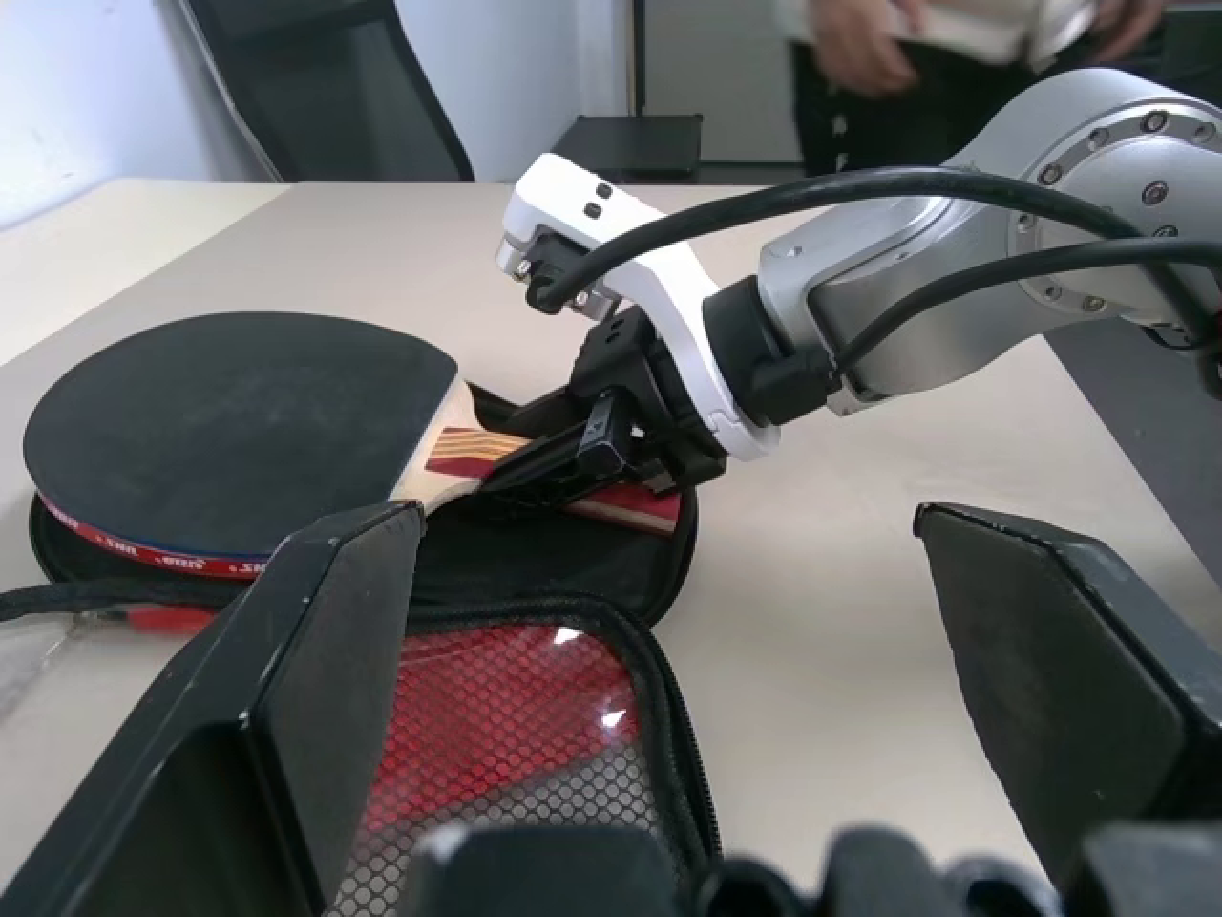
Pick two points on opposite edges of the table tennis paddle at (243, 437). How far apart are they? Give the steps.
True size ≈ 16.3 cm
Endpoints: (49, 510), (452, 360)
Size in the image = √((452 - 49)² + (510 - 360)²) = 430 px
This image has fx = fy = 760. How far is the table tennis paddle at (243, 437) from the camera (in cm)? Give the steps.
Distance = focal length · true size / size in the image = 760 · 16.3 / 430 = 28.8 cm
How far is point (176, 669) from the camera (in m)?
0.063
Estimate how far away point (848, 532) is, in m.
0.304
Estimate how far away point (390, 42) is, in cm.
105.3
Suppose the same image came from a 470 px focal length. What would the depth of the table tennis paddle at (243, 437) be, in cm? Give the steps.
Distance = focal length · true size / size in the image = 470 · 16.3 / 430 = 17.8 cm
